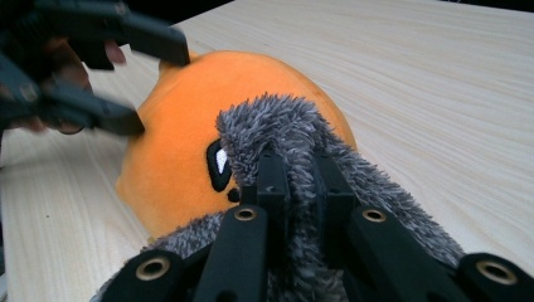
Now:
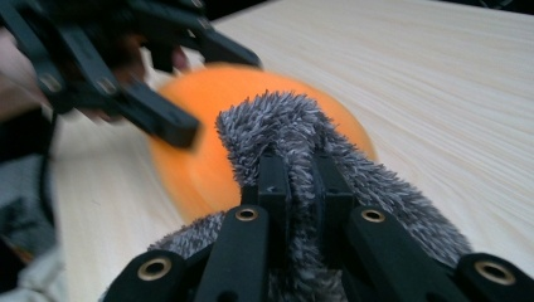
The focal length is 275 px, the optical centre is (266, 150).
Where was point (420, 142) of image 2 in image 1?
[378, 133]
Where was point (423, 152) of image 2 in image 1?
[381, 143]
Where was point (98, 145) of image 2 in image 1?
[50, 153]
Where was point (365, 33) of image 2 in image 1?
[327, 27]
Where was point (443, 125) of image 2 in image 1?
[401, 115]
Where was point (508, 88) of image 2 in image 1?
[459, 77]
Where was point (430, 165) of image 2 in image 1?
[387, 155]
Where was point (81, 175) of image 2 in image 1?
[29, 186]
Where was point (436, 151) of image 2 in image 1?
[393, 141]
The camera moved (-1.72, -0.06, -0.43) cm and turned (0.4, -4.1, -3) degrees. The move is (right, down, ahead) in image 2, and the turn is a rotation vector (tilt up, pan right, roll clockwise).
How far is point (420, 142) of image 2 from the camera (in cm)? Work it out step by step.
Match in image 1: (378, 133)
Lens distortion: small
Without the rotation = (378, 133) rotated by (-0.4, 4.1, 3) degrees = (402, 141)
Shift in x = 402 − 420 = -18 px
Pixels from centre = 402 − 266 = 136 px
Depth = (focal length × move right − pixels from centre × move ahead) / shift = (275 × (-1.72) − 136 × (-0.43)) / (-18) = (-473 − (-58.48)) / (-18) = -414.52 / (-18) = 23.0 cm
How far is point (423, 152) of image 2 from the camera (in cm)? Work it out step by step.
Match in image 1: (381, 143)
Lens distortion: small
Without the rotation = (381, 143) rotated by (-0.4, 4.1, 3) degrees = (405, 151)
Shift in x = 405 − 423 = -18 px
Pixels from centre = 405 − 266 = 139 px
Depth = (focal length × move right − pixels from centre × move ahead) / shift = (275 × (-1.72) − 139 × (-0.43)) / (-18) = (-473 − (-59.77)) / (-18) = -413.23 / (-18) = 23.0 cm
